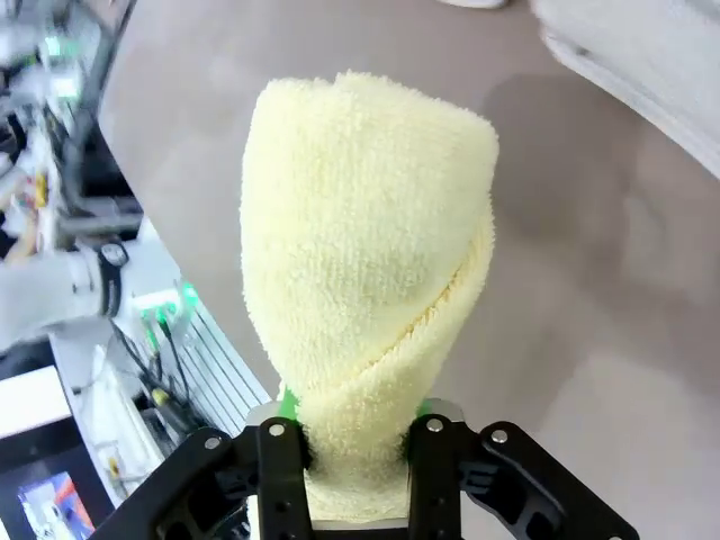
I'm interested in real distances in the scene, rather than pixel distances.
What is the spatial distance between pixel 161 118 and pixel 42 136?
1.649 m

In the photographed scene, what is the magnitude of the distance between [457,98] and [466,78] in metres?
0.013

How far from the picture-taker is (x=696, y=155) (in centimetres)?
13.8

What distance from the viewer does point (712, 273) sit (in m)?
0.142

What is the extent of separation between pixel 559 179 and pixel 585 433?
0.135 meters

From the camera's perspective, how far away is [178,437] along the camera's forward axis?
717mm

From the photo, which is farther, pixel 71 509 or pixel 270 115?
pixel 71 509

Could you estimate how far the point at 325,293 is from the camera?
0.314 ft

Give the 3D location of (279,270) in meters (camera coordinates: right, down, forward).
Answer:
(-0.020, -0.002, 0.099)

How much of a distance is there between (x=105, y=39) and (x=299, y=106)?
65.79 inches

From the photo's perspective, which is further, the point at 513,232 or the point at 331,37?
the point at 331,37

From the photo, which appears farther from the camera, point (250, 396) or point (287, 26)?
point (250, 396)

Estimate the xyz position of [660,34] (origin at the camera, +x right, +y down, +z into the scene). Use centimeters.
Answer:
(8.4, -6.8, 7.7)

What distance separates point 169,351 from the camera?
67.6cm

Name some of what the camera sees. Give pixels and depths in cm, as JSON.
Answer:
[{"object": "yellow towel", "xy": [366, 270], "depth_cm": 9.2}]

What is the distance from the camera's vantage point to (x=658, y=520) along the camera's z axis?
15.8cm

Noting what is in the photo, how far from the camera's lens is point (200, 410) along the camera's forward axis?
68.6cm

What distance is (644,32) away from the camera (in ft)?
0.270
